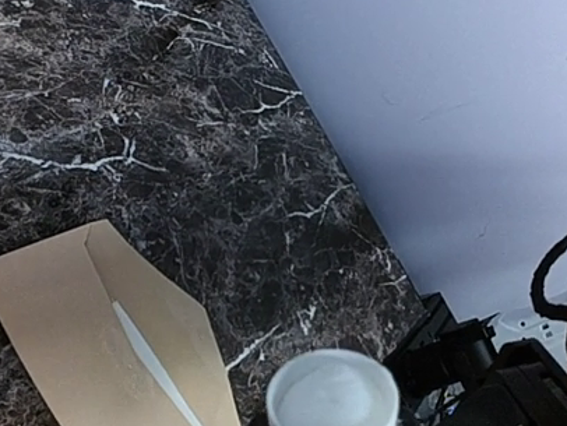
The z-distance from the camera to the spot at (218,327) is 44 cm.
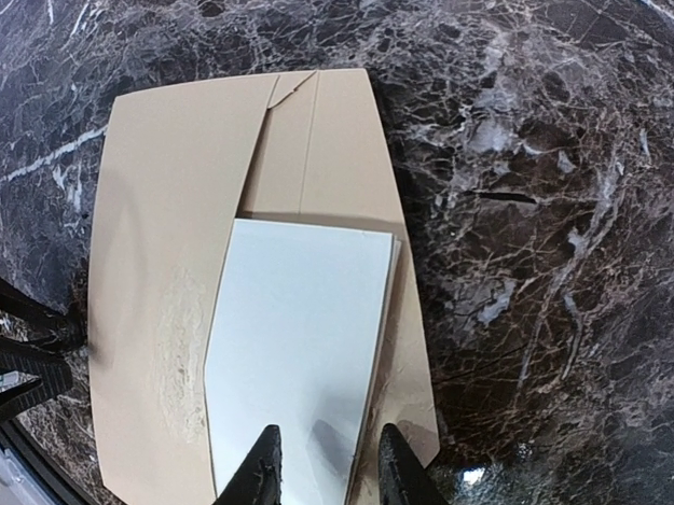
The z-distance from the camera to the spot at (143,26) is 15 cm.
